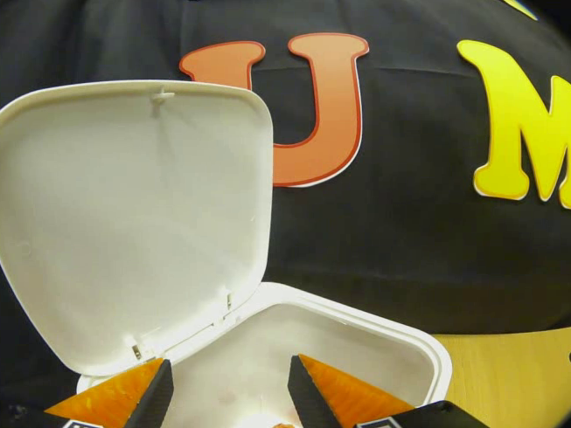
Guess how far pixel [15, 265] is from the lens. Give it in cm. Digits only. 6.9
How do pixel [311, 311] and pixel [249, 175] compare, which is closer to the camera? pixel [249, 175]
Please tell me the depth of pixel [368, 355] as seen from the camera. Give it in cm. Digits only. 19.6
